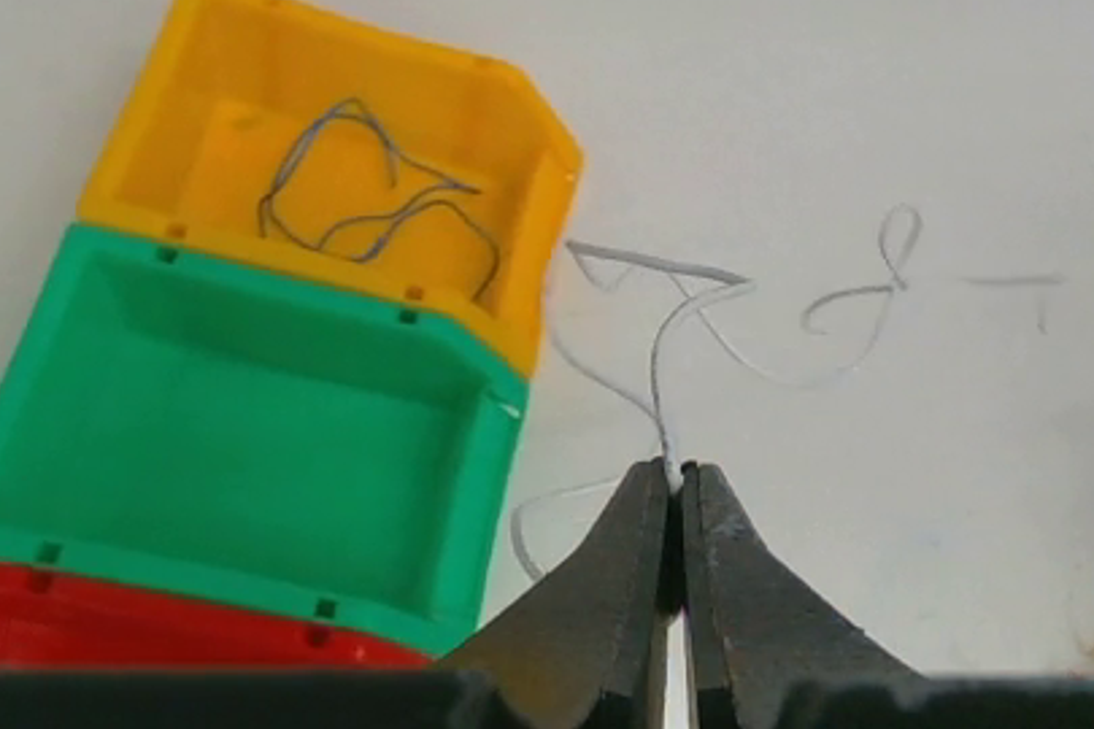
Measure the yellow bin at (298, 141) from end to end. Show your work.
True size ≈ 17.8 cm
Endpoints: (138, 86), (558, 235)
Size in the image = √((558 − 138)² + (235 − 86)²) = 446 px
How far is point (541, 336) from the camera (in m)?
0.501
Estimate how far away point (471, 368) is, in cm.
42.7
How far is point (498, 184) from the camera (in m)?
0.513
